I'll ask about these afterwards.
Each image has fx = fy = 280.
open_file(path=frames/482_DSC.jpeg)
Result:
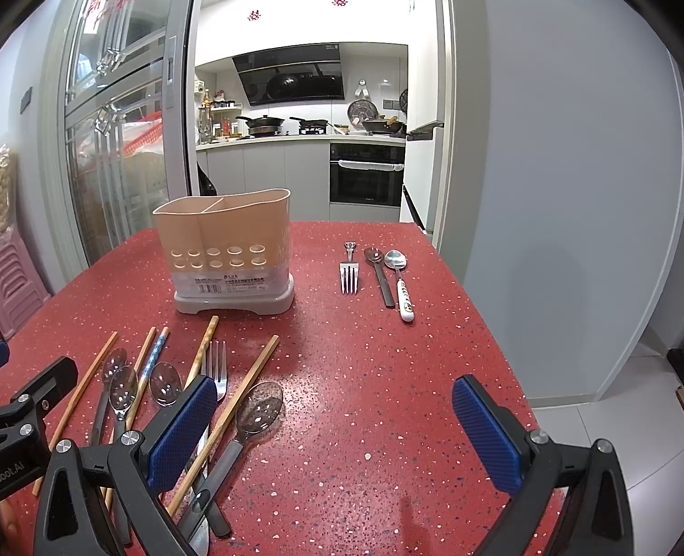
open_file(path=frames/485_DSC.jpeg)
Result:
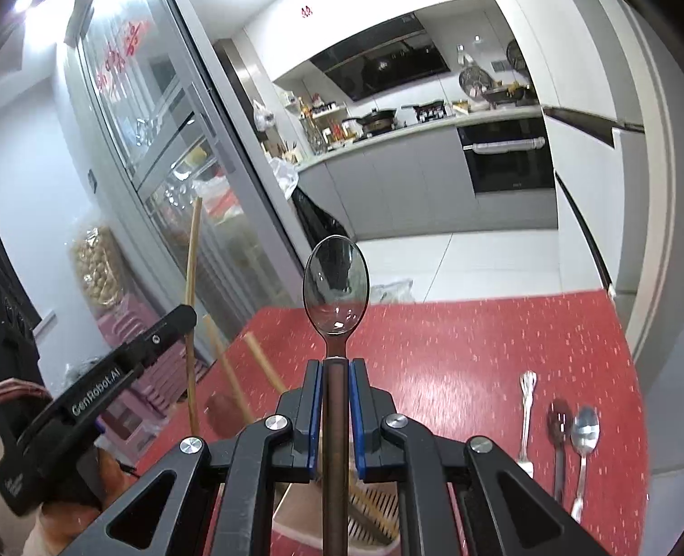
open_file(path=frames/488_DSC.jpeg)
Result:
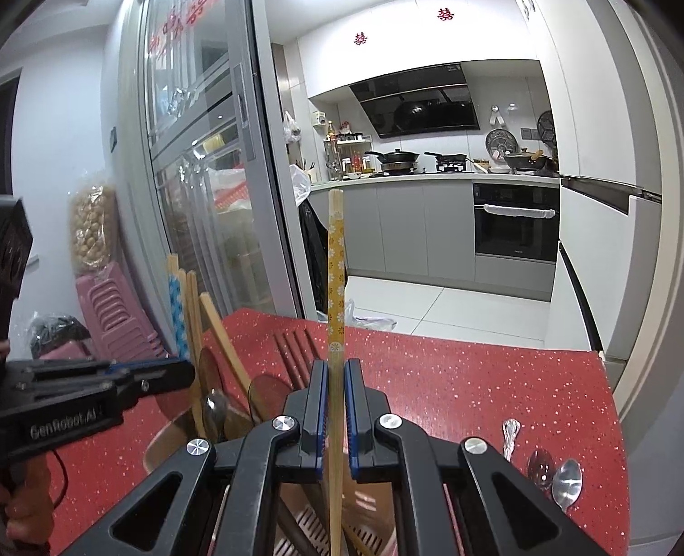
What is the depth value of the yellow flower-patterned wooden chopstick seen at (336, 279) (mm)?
137
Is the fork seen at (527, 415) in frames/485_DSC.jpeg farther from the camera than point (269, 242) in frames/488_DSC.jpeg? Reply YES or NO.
NO
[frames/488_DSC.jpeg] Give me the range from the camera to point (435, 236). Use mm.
1787
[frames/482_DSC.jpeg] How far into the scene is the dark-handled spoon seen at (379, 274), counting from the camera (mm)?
393
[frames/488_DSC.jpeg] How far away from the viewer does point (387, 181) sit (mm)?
1851
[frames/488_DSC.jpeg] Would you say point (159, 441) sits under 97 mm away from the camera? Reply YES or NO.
NO
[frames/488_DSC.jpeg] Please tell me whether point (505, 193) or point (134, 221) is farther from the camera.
point (505, 193)
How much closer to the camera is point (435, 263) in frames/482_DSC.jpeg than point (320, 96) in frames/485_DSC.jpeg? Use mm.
1676
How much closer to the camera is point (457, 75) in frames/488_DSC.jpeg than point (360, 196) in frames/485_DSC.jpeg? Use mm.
670
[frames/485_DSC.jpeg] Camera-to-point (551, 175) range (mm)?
1219
